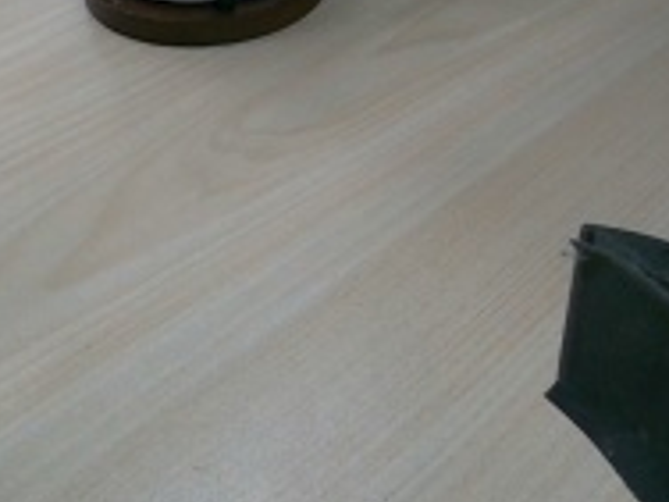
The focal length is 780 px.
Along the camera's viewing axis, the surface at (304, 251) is 21.8 centimetres out.
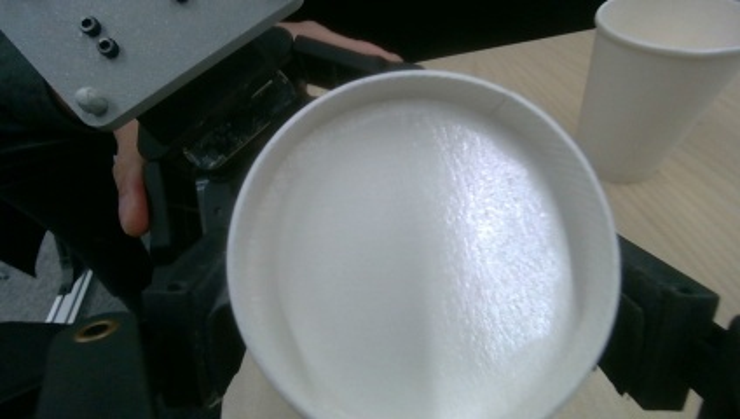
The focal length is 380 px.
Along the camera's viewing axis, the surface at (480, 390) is 7.0 centimetres out.
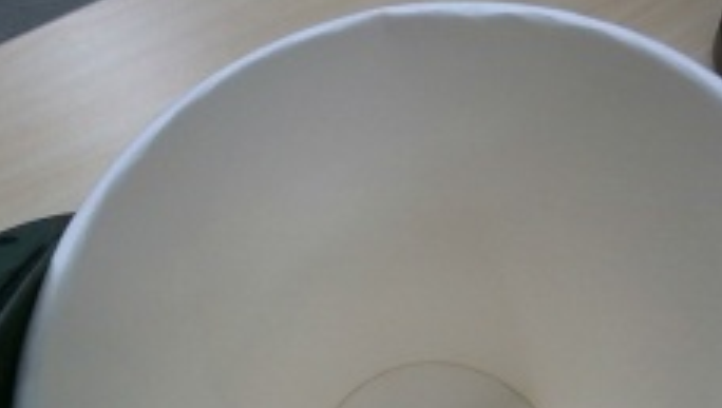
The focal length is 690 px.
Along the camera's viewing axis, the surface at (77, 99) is 27.4 centimetres out.
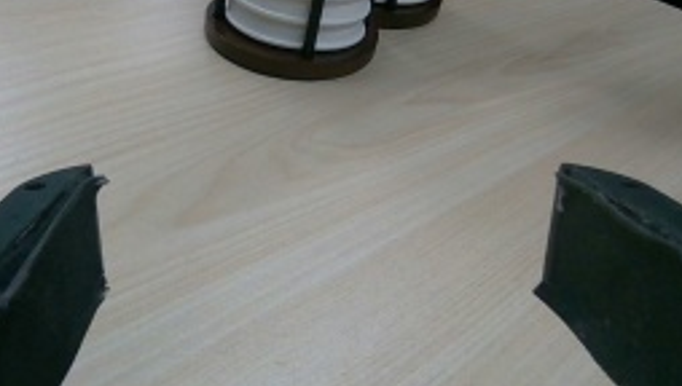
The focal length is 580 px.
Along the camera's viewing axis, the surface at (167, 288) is 19.9 centimetres out.
